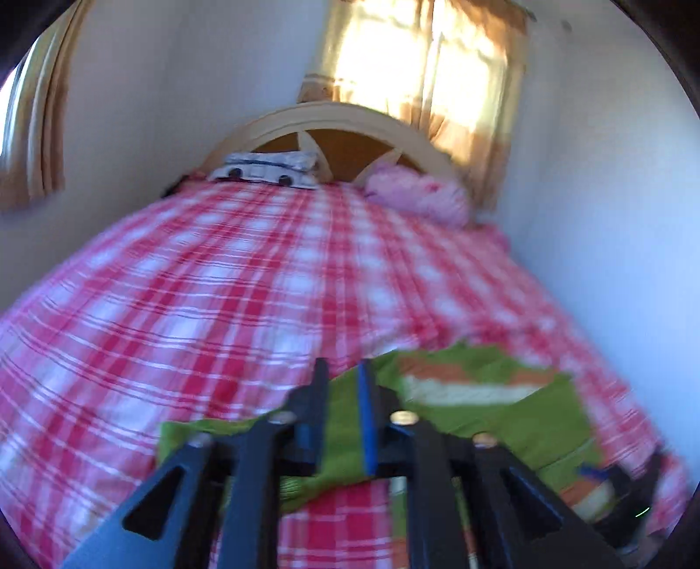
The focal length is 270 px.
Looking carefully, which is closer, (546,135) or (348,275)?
(348,275)

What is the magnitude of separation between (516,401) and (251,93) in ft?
5.857

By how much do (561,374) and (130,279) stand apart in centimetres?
87.1

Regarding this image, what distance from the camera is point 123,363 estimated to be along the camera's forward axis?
252 mm

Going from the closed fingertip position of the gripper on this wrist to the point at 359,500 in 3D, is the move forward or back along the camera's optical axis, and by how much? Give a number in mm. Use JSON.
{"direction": "forward", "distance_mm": 67}

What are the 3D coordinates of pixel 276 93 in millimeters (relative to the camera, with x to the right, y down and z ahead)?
(-384, -1189, 1186)

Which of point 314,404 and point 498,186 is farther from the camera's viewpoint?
point 498,186

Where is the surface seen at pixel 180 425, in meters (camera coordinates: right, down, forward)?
(-0.162, 0.126, 0.211)

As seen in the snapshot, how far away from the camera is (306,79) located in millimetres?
1122

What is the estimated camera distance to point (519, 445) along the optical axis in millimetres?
264

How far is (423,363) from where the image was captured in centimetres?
36.1

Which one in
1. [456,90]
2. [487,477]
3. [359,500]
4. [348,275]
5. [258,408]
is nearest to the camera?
[487,477]

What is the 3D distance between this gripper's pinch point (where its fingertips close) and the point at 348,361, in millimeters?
227

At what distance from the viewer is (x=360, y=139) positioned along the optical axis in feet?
4.323

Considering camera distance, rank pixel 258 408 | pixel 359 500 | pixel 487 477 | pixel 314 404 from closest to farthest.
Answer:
1. pixel 487 477
2. pixel 314 404
3. pixel 359 500
4. pixel 258 408

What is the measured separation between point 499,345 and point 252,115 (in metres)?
1.640

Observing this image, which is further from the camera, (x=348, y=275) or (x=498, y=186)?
(x=498, y=186)

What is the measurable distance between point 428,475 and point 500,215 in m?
1.974

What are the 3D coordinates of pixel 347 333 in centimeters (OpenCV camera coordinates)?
(0.6, 5.1, 39.7)

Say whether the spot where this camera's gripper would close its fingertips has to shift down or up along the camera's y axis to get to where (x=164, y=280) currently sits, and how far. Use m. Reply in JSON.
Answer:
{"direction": "up", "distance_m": 0.069}

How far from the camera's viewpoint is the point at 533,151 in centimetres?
132.0

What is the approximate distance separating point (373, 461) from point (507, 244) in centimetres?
179.3

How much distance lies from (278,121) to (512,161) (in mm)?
1516

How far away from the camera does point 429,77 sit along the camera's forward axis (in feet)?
3.673

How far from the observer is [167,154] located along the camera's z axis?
1226 mm

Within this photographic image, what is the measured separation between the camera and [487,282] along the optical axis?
70.5 centimetres

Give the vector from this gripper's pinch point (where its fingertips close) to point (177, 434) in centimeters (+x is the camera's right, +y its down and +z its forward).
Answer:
(-15.9, 9.6, 7.0)
